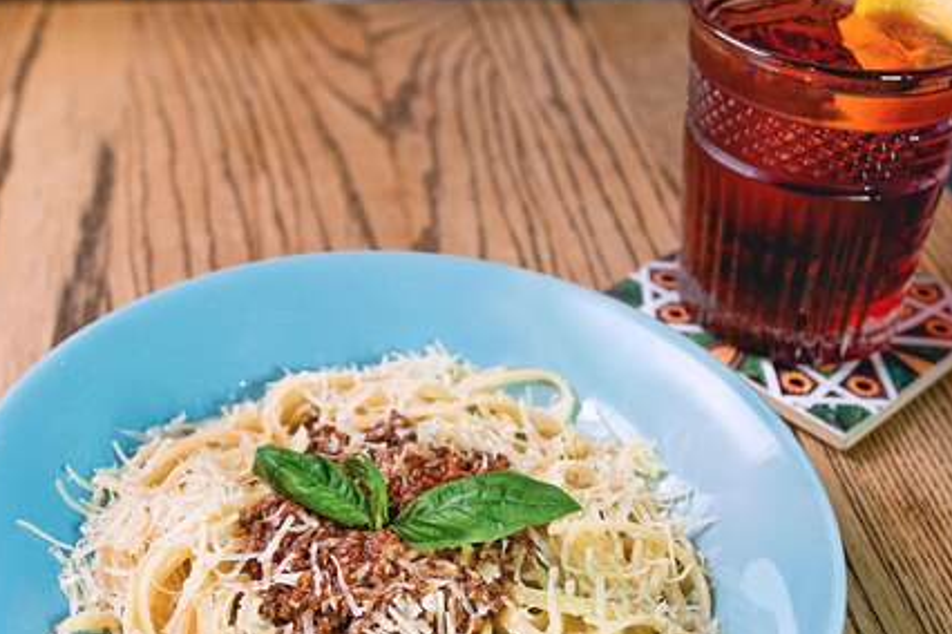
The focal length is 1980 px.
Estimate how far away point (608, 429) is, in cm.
61.1
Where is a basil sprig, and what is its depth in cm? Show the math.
Location: (425, 512)
Edge pixels: (255, 474), (579, 510)
Span in pixels = √((579 − 255)² + (510 − 474)²) = 326 px
True span ≈ 8.8 cm
Depth = focal length × true span ÷ span in pixels = 1980 × 8.8 ÷ 326 = 53.4 cm
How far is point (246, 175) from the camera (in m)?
0.785
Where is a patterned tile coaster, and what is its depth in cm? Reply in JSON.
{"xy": [848, 382], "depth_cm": 66.0}
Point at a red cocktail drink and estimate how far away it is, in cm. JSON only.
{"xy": [812, 161], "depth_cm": 62.5}
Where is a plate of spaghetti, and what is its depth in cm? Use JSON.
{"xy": [389, 581], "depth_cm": 52.4}
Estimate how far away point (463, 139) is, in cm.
81.5
